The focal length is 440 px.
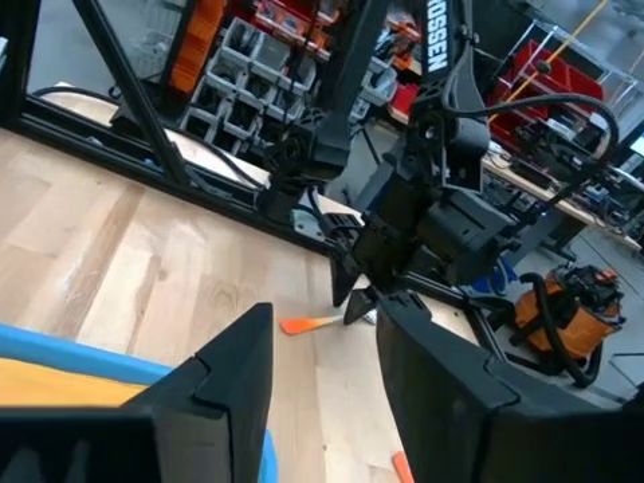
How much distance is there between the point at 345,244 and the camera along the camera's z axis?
0.517 metres

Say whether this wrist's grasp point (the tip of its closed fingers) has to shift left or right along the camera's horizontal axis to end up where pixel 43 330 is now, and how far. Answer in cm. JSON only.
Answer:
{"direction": "left", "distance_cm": 22.6}

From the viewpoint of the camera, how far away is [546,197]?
2.463 metres

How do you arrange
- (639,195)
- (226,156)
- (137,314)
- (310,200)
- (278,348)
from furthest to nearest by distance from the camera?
(639,195)
(226,156)
(310,200)
(278,348)
(137,314)

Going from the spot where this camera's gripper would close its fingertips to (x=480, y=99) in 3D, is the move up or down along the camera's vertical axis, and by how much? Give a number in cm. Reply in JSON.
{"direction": "up", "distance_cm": 15.4}

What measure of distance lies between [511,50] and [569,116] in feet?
2.798

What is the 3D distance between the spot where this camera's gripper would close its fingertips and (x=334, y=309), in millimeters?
454

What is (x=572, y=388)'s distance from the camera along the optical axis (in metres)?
2.605

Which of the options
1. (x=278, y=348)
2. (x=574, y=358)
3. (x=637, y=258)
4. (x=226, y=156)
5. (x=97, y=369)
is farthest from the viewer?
(x=637, y=258)

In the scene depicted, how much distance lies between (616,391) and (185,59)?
3215 mm

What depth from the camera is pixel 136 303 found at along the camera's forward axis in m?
0.400

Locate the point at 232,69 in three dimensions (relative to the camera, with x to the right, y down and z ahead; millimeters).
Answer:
(-433, -831, 2059)

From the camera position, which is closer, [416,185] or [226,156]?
[416,185]

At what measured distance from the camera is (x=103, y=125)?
1.852 ft

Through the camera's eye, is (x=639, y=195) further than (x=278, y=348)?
Yes

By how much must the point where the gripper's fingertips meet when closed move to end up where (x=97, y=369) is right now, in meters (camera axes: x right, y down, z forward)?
(-0.171, 0.079, 0.205)

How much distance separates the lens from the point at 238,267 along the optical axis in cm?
51.9

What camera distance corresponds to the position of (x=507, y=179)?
2.366 metres

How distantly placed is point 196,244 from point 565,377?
2.758m

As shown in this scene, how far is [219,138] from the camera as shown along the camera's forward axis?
2.214 m

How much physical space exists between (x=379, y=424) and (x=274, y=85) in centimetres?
192.0

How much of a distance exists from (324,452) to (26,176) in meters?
0.422

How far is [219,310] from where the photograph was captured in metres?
0.452

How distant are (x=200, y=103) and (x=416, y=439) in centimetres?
230.8

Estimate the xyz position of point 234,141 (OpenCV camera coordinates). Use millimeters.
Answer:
(-463, -523, 2240)

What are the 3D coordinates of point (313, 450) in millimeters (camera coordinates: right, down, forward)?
(-9, 185, 385)

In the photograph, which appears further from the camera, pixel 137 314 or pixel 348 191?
pixel 348 191
